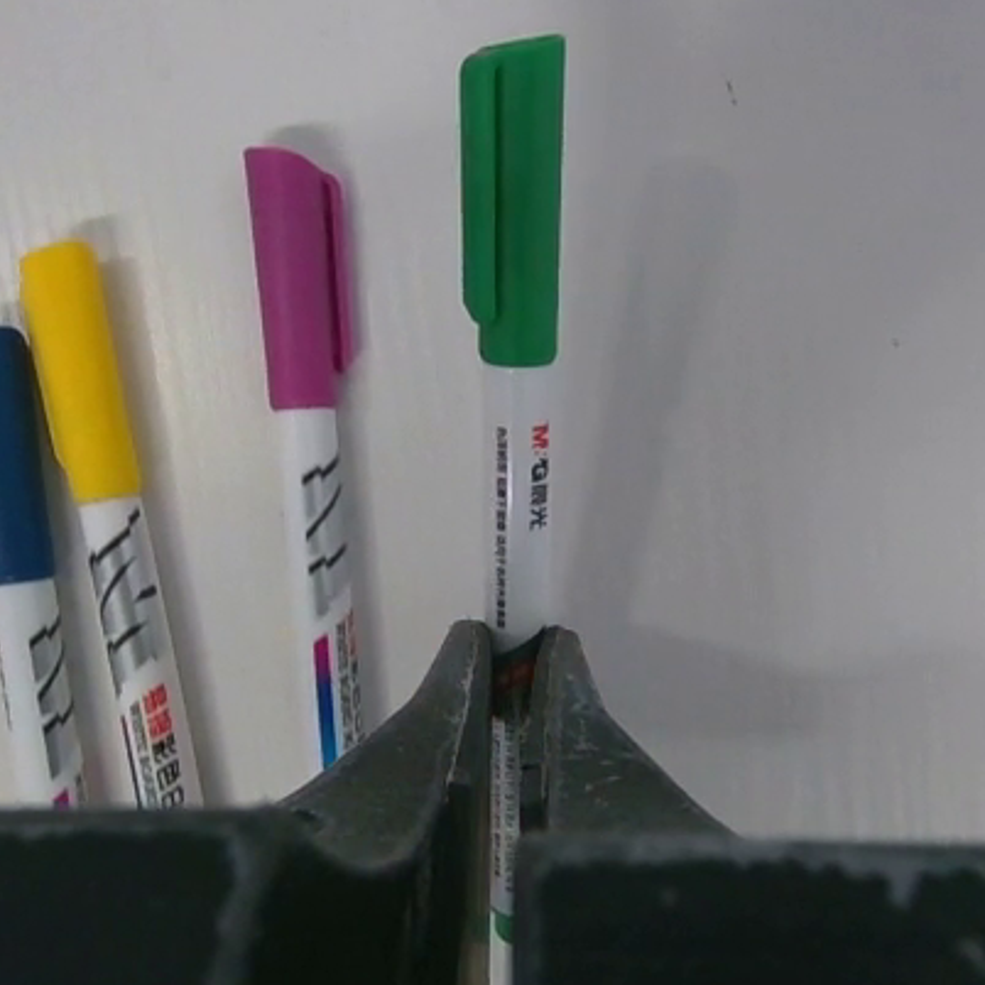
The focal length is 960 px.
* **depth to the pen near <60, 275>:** 15.3 centimeters
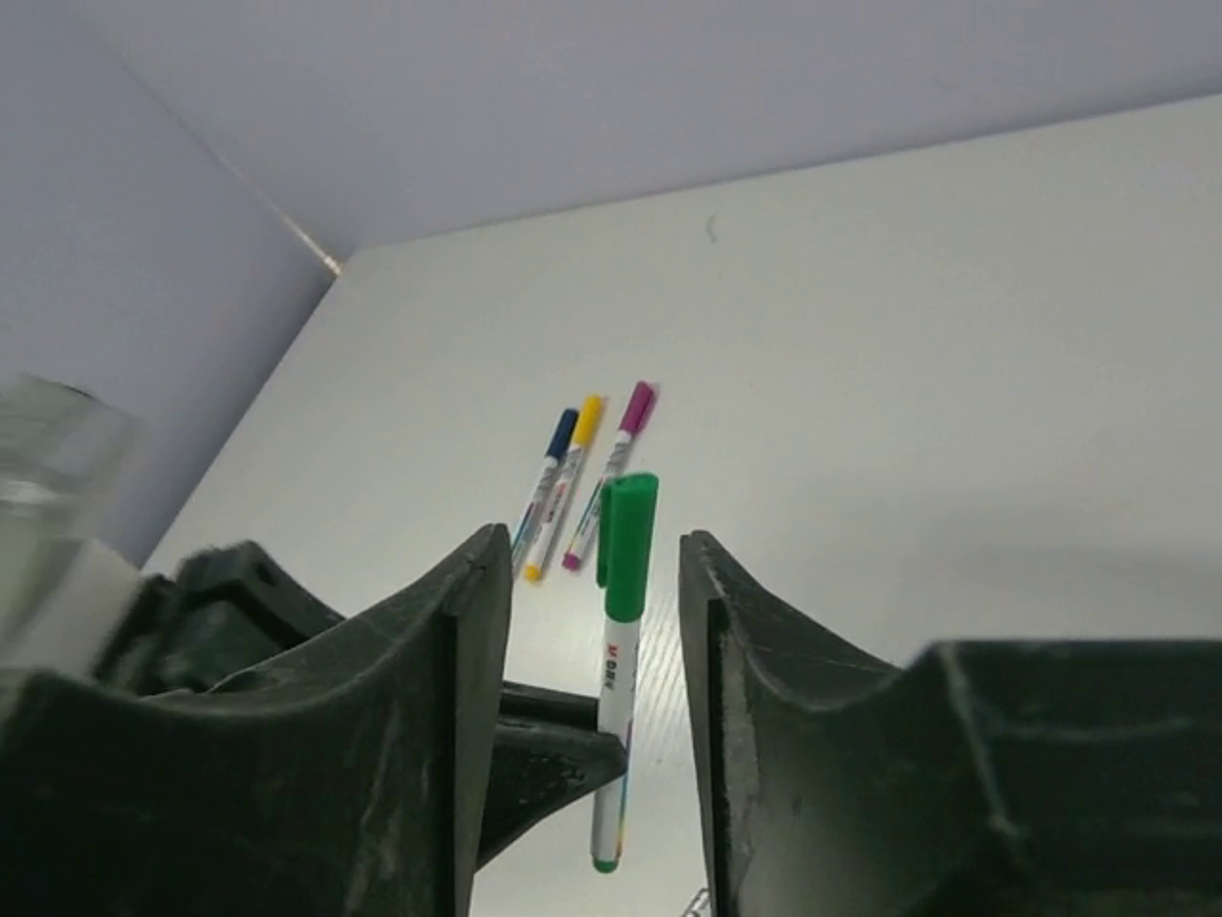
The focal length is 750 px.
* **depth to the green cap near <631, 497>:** 19.0 centimeters
